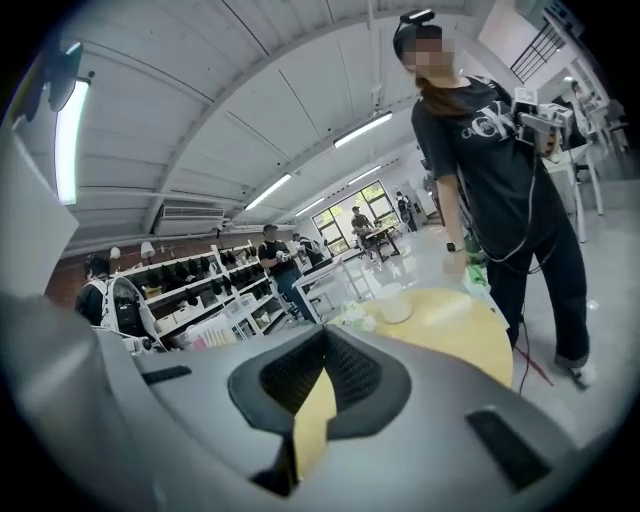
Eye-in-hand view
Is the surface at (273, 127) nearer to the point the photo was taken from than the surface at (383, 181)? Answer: Yes.
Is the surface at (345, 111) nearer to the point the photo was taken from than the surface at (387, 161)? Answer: Yes.
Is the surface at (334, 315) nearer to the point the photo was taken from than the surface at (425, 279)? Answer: No.
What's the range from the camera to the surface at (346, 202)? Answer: Approximately 4.77 m.
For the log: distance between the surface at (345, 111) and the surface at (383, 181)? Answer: Approximately 3.12 m.
